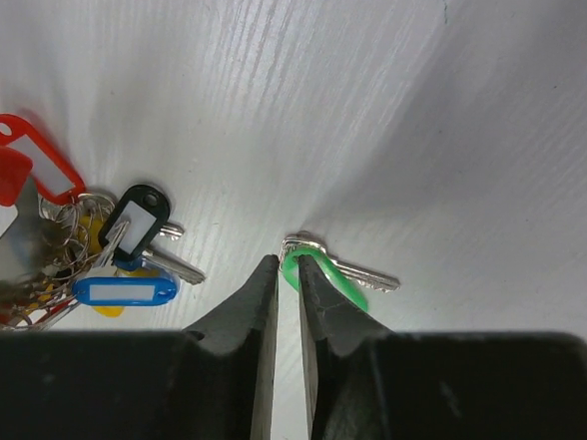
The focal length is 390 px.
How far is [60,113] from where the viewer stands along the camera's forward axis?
16.3 centimetres

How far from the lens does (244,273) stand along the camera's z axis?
0.609 ft

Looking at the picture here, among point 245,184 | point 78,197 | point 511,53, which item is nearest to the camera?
point 511,53

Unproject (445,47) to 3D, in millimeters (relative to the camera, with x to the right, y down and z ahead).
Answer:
(45, -51, 114)

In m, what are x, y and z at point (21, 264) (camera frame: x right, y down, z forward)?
(-0.113, 0.019, 0.160)

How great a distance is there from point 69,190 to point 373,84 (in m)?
0.15

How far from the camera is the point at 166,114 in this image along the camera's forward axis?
15.0 centimetres

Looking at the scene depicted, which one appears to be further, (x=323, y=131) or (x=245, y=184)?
(x=245, y=184)

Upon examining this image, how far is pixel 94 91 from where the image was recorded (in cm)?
15.3

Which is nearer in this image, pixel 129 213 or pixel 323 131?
pixel 323 131

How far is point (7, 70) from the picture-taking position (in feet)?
0.52

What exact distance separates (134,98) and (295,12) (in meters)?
0.07

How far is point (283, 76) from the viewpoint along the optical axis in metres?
0.13

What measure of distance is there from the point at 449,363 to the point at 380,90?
109mm

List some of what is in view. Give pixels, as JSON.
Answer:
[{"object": "green tag", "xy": [344, 284]}]

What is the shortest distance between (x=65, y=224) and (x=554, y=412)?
20.2 cm

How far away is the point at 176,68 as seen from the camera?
139 mm

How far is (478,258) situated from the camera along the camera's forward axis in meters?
0.15
